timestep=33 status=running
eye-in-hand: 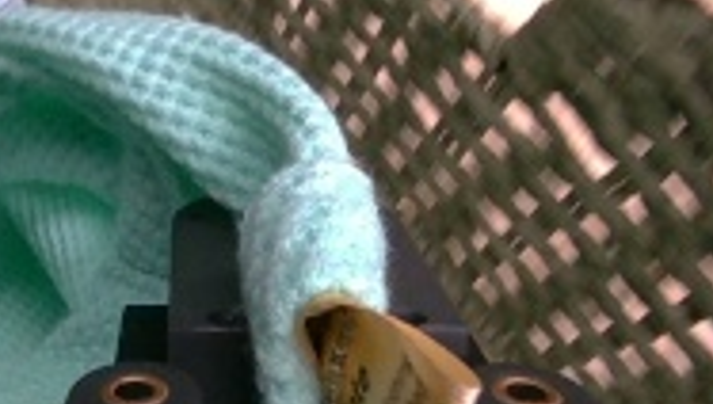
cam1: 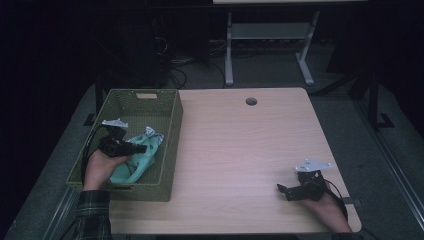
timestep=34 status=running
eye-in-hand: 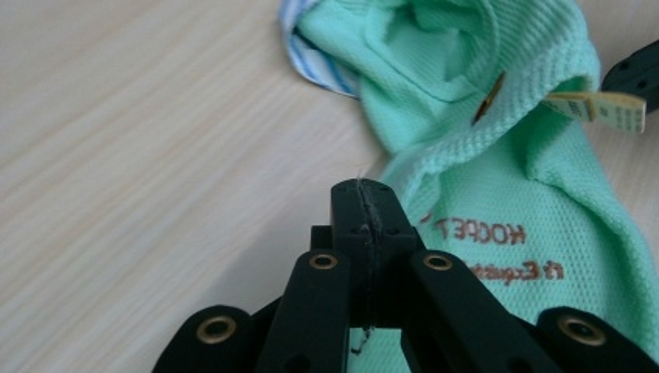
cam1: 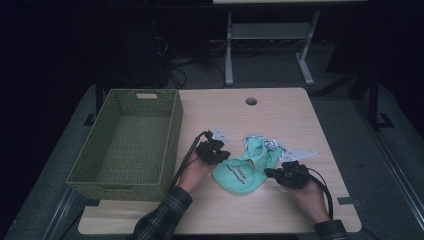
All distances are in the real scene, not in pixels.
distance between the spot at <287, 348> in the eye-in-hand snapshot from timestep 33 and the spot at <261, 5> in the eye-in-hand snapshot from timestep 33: 15.3cm
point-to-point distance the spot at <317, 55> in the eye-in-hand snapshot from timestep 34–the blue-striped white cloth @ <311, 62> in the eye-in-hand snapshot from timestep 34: 0.6cm
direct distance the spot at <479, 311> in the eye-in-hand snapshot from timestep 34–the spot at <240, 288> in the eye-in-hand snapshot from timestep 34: 10.2cm
